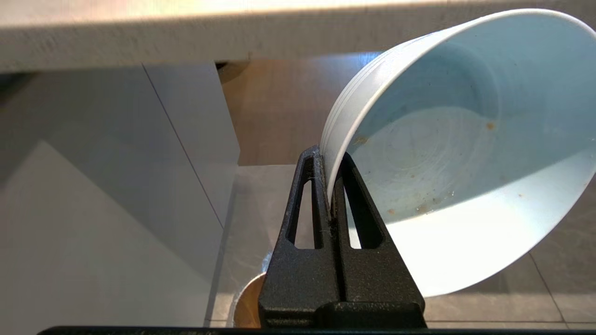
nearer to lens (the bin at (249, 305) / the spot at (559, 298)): the bin at (249, 305)
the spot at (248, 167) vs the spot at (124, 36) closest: the spot at (124, 36)
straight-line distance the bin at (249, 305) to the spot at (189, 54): 52.2 cm
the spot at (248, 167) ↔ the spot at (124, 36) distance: 88.9 cm
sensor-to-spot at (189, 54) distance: 23.8 cm
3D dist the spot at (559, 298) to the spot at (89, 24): 108.7 cm
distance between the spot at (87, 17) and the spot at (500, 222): 32.4 cm
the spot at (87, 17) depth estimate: 22.2 cm
